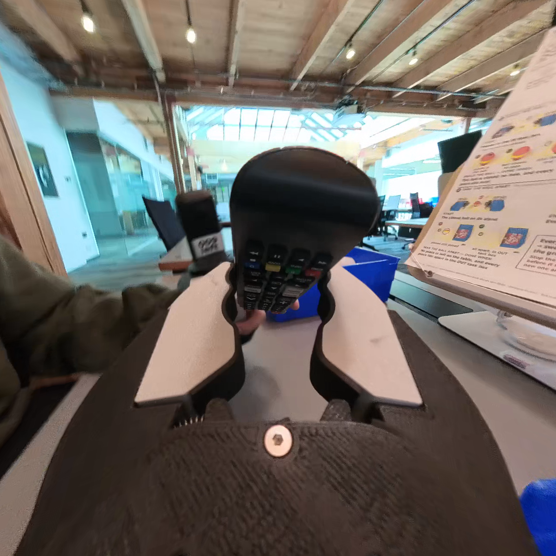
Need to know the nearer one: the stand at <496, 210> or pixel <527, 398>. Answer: Pixel <527, 398> is closest.
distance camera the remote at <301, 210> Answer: Depth: 6.9cm.
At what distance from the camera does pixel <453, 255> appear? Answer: The camera is 35.6cm from pixel <453, 255>.
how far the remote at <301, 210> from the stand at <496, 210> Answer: Estimated: 40.7cm.
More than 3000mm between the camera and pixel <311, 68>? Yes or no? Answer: Yes.
